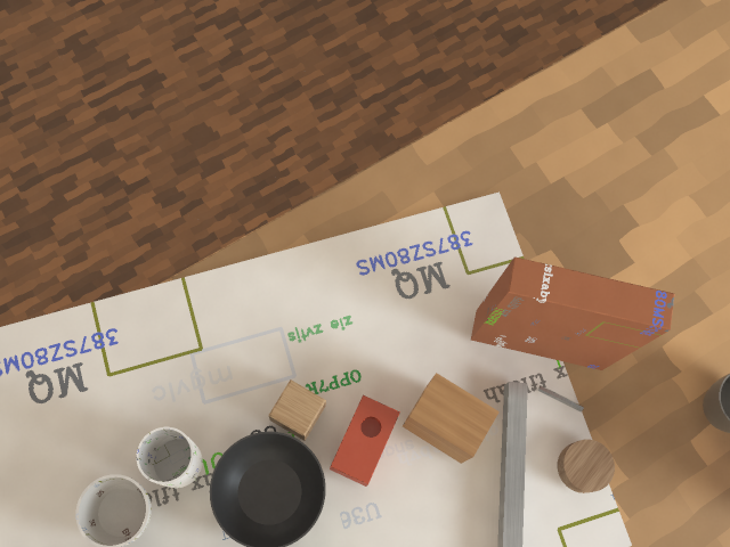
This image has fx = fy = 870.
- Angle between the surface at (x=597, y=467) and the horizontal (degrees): 0°
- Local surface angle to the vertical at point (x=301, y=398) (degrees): 90°
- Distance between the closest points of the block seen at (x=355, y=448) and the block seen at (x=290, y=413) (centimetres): 2.5 cm
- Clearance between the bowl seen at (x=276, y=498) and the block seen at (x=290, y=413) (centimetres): 0.4 cm
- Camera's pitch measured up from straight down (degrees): 17°
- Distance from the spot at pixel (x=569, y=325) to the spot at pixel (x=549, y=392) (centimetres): 10.9 cm
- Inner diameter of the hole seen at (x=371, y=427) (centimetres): 1.6 cm
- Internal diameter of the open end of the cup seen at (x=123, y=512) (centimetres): 5.0 cm
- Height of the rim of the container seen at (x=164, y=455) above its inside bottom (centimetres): 6.1 cm
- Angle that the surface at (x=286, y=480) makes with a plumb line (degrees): 90°
